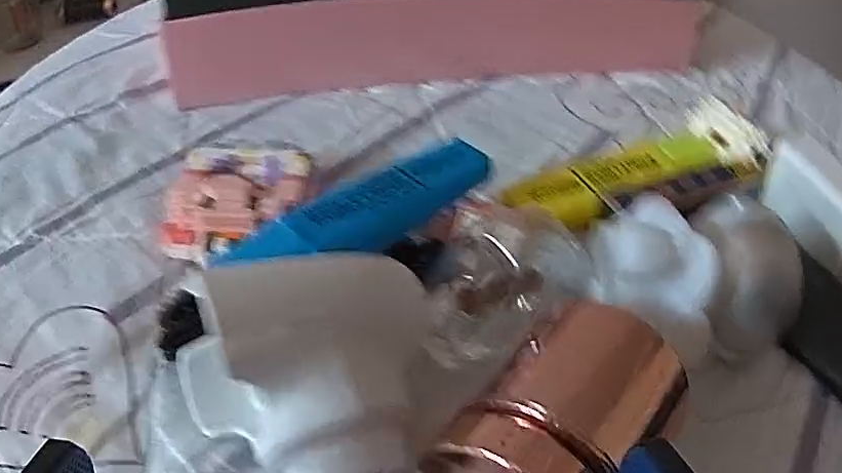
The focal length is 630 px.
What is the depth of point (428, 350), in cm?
16.8
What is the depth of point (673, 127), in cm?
26.9
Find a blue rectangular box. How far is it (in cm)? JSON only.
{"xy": [367, 208], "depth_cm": 18.7}
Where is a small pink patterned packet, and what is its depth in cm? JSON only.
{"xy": [234, 193], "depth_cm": 20.8}
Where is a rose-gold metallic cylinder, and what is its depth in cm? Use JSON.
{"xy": [557, 460], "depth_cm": 11.7}
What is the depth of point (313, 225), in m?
0.179
